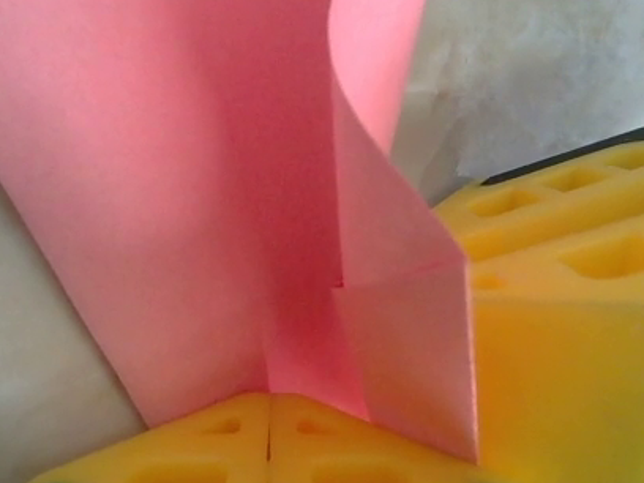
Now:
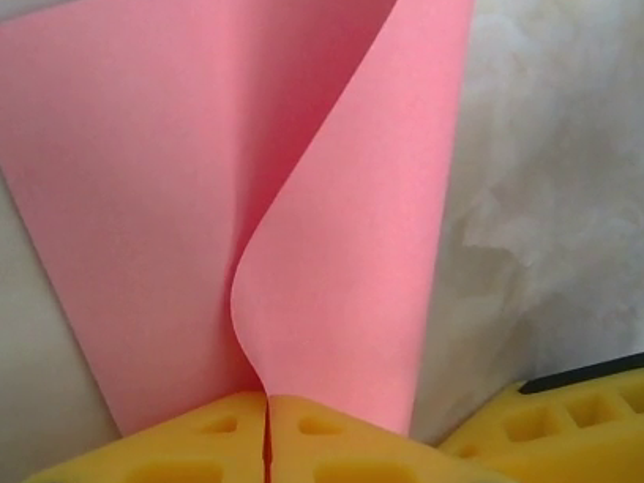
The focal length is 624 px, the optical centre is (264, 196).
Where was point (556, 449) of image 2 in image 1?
[505, 222]
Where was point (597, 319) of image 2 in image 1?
[539, 148]
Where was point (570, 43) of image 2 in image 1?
out of view
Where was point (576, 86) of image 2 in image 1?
out of view
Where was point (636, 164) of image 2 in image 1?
out of view
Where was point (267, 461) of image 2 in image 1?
on the gripper
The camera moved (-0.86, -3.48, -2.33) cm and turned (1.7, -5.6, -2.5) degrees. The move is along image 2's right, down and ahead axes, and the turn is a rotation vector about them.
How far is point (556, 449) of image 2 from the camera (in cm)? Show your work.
Same point in image 1: (505, 222)
Lens distortion: small
With the camera's turn undone = (505, 222) rotated by (-1.7, 5.6, 2.5) degrees = (577, 255)
Shift in y = 255 - 449 = -194 px
Pixels from centre = 255 - 196 = 59 px
Depth = (focal length * move down - pixels from centre * move ahead) / shift = (624 * (-3.48) - 59 * (-2.33)) / (-194) = (-2171.52 - (-137.47)) / (-194) = -2034.05 / (-194) = 10.5 cm
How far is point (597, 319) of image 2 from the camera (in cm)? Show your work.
Same point in image 1: (539, 148)
Lens distortion: small
With the camera's turn undone = (539, 148) rotated by (-1.7, 5.6, 2.5) degrees = (616, 179)
Shift in y = 179 - 319 = -140 px
Pixels from centre = 179 - 196 = -17 px
Depth = (focal length * move down - pixels from centre * move ahead) / shift = (624 * (-3.48) - (-17) * (-2.33)) / (-140) = (-2171.52 - 39.61) / (-140) = -2211.13 / (-140) = 15.8 cm
